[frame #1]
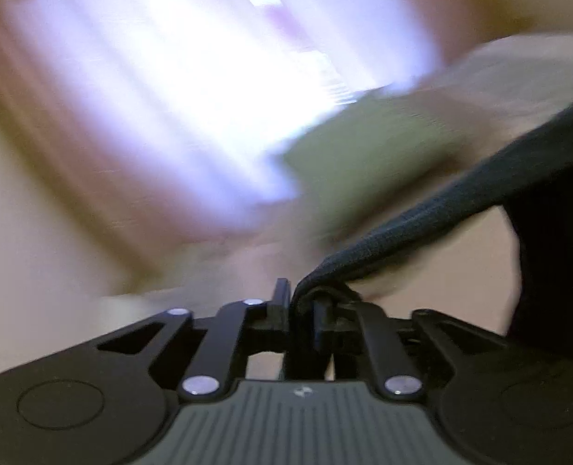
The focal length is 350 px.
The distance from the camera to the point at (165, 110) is 142 cm.
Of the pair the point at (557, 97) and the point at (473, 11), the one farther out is the point at (473, 11).
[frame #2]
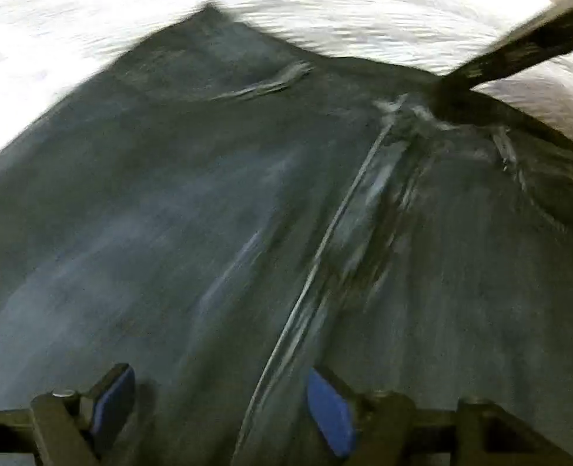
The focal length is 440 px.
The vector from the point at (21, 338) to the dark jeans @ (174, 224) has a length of 9 cm.
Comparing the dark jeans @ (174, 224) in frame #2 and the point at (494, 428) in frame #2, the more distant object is the dark jeans @ (174, 224) in frame #2.
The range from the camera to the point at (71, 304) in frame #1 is 119 cm.
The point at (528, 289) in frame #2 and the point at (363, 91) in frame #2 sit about 17 cm from each other.
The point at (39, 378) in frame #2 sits 16 cm from the camera.
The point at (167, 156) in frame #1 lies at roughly 150 cm from the camera.
